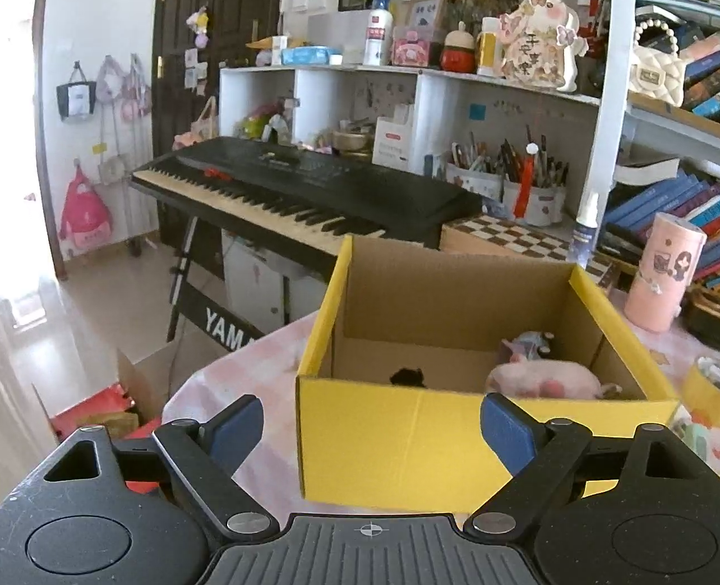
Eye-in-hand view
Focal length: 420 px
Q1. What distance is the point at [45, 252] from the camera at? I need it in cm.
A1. 198.2

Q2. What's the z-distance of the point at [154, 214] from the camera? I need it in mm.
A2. 2405

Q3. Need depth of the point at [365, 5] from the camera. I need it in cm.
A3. 103.0

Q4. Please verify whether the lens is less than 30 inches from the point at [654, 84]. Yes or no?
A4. yes

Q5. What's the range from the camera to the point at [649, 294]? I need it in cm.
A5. 49.9

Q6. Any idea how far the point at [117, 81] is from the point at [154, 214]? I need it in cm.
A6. 88.7

